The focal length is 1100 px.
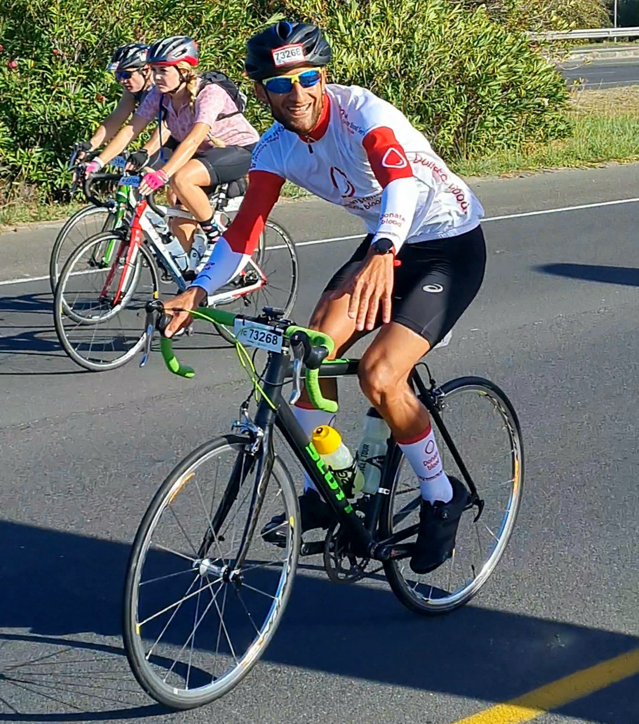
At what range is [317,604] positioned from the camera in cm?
419

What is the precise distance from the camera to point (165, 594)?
11.8 feet

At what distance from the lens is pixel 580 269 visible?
390 inches

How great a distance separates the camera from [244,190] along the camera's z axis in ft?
26.5

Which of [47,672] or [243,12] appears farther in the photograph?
[243,12]

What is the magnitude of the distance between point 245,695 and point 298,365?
1.15 m

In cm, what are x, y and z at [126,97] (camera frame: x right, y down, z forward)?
(-149, -204, 850)

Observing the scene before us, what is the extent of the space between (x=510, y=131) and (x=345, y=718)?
15629 mm

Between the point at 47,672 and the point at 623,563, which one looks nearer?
the point at 47,672

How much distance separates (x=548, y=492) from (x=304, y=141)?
229 cm

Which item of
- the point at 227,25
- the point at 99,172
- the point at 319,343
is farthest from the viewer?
the point at 227,25

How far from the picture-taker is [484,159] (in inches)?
684

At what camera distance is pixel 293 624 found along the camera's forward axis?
13.3 feet

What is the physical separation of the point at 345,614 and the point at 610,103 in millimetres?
23466

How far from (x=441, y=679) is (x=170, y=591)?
0.97 metres

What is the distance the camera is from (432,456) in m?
3.87

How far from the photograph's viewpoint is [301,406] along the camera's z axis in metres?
3.79

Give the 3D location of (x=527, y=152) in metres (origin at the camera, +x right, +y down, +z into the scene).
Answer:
(3.44, -3.46, 18.17)

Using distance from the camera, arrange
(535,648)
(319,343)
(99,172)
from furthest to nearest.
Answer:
(99,172) → (535,648) → (319,343)

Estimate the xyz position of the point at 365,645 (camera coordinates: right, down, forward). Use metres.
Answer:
(0.16, 1.01, 3.92)

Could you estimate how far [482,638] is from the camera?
4004mm

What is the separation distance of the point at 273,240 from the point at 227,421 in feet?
8.04

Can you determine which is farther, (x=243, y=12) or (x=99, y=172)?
(x=243, y=12)
